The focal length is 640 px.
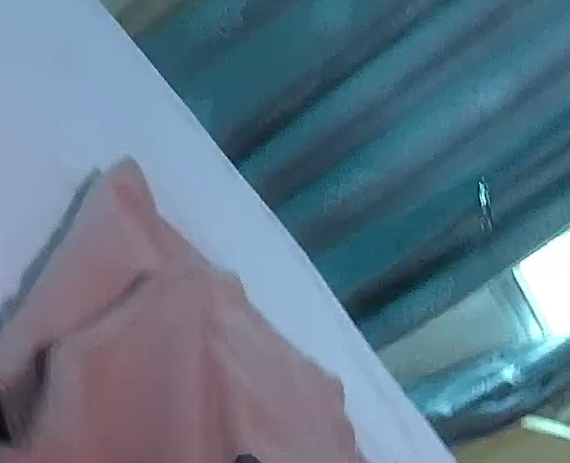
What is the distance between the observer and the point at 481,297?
1.517m

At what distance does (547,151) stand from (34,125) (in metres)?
1.277

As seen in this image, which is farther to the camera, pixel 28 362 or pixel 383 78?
pixel 383 78

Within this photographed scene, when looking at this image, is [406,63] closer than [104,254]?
No

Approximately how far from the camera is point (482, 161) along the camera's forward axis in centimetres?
133.3

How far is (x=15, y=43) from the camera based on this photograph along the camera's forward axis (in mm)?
279

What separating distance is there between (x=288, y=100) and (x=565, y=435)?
3.626 ft

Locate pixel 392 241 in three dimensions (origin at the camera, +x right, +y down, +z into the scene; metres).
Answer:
(0.234, 0.018, 1.385)

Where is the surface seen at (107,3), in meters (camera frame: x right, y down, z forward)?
(-0.362, -0.511, 1.312)

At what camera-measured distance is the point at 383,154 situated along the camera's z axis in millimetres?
1352

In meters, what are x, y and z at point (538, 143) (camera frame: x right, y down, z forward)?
(0.559, -0.200, 1.316)

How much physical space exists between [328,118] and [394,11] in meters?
0.269

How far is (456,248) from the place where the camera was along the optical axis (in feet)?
4.488

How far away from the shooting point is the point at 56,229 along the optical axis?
20.8cm

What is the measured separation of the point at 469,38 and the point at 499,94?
129 mm

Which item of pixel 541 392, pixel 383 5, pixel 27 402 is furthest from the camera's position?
pixel 541 392

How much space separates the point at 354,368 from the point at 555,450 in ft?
4.428

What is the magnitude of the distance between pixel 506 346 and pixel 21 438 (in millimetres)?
1571

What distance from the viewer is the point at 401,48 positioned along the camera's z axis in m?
1.290

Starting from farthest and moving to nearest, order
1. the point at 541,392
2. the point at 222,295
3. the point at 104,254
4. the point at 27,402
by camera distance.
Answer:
the point at 541,392 > the point at 222,295 > the point at 104,254 > the point at 27,402

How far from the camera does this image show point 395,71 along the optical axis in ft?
4.270

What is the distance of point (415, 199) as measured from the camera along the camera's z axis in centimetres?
137.3

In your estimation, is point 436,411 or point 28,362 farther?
point 436,411
